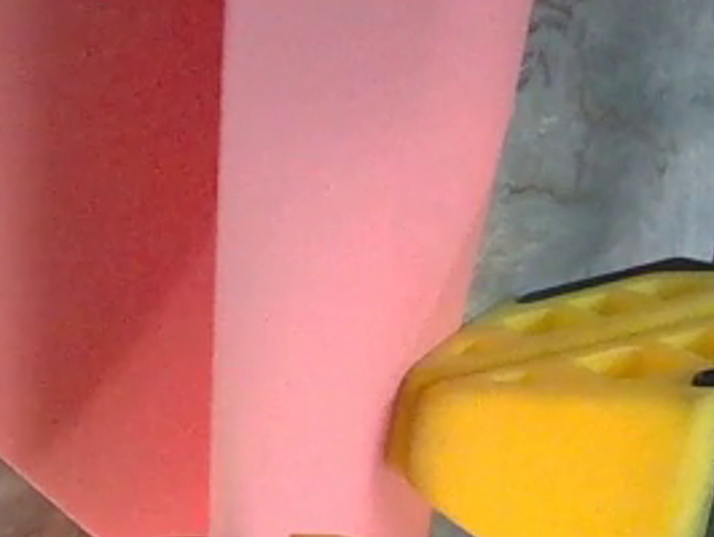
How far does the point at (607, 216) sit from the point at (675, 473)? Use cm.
Straight line: 9.8 cm.
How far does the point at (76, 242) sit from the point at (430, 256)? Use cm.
Straight line: 7.7 cm.
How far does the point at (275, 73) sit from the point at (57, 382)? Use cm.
Straight line: 4.0 cm.
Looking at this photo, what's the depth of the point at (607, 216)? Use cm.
21.8 cm, roughly.
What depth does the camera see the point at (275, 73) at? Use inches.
4.1 in.
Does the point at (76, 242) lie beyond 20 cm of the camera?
no
